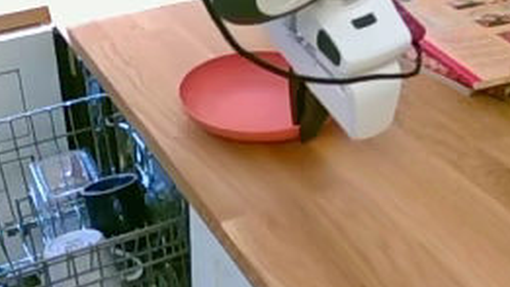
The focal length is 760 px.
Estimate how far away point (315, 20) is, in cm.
61.8
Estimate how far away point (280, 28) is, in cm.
72.8
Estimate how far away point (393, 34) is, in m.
0.612
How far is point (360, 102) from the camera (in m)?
0.628
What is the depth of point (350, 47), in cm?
60.6
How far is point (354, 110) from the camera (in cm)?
63.7
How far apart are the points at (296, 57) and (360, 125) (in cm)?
10.6
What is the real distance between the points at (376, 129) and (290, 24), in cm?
11.9
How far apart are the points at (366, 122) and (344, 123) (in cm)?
2.7
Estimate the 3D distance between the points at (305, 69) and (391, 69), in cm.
9.7
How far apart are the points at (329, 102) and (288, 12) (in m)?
0.149
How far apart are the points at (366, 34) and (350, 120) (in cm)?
8.1
